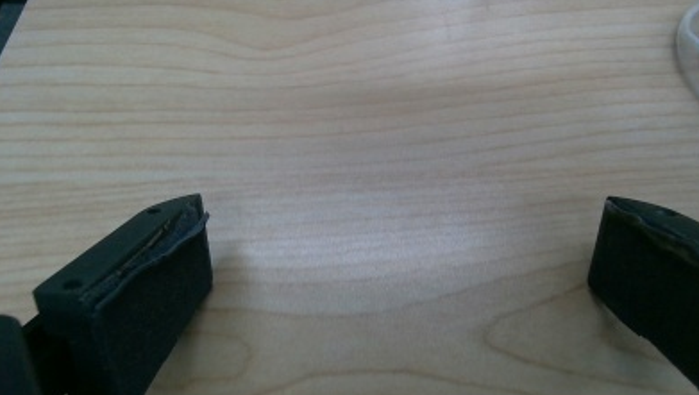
Of pixel (333, 256) and pixel (649, 20), the one nearer the lens is pixel (333, 256).
In terms of distance to the camera, between pixel (692, 56) and pixel (571, 211) the larger belongs to pixel (692, 56).
Comparing pixel (59, 226) and pixel (217, 20), the smaller distance from the camera belongs to pixel (59, 226).
distance from pixel (247, 188) to pixel (333, 256) is roughly 0.033 meters
Relative to the camera, pixel (247, 188) sits at a depth of 0.114 meters.
Pixel (571, 211) and pixel (217, 20) sit about 0.135 meters from each other.
The estimated distance from pixel (692, 56) to pixel (59, 226) is 0.206 meters.
